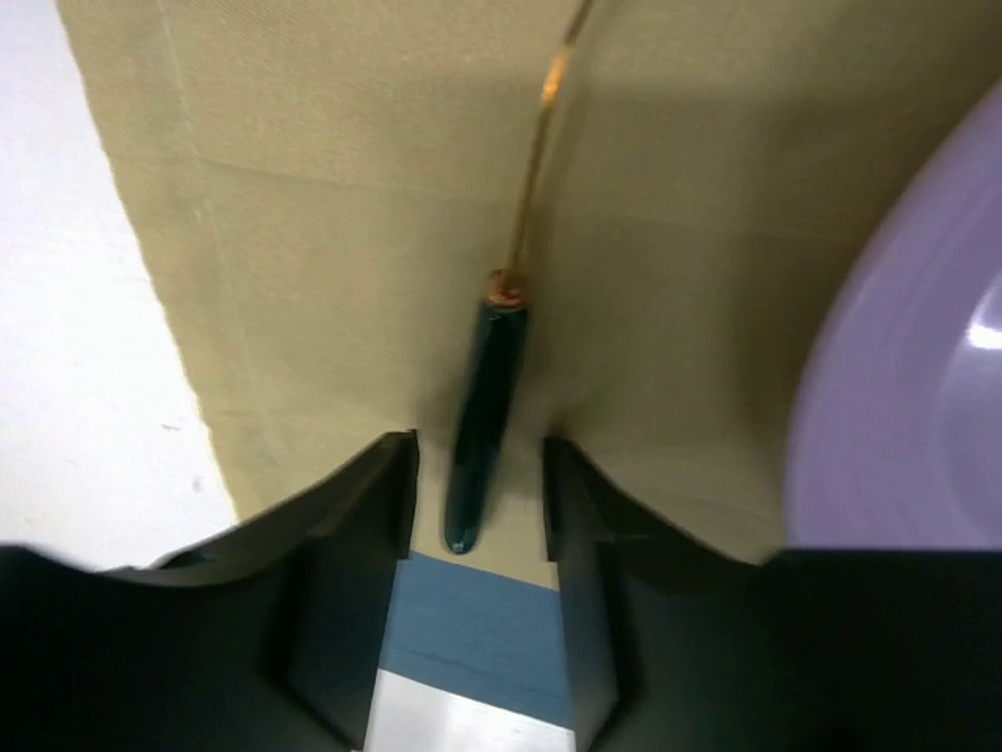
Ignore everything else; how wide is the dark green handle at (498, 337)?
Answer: 1.0 centimetres
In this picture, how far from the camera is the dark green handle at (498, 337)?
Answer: 12.7 centimetres
